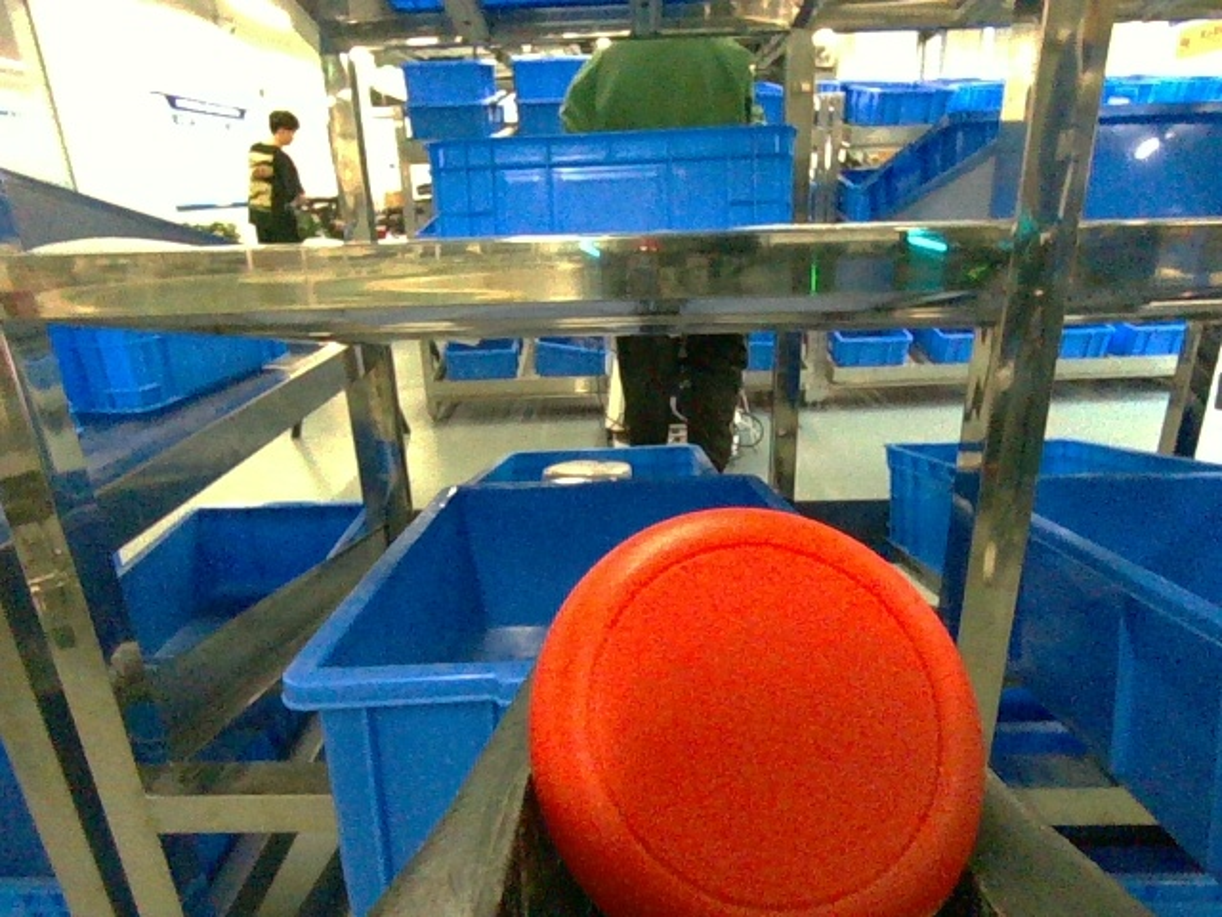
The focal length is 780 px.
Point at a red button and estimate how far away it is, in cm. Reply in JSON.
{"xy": [758, 713], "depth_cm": 6.3}
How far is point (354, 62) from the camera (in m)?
1.071
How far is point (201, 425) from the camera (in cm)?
81.3
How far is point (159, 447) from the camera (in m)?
0.753
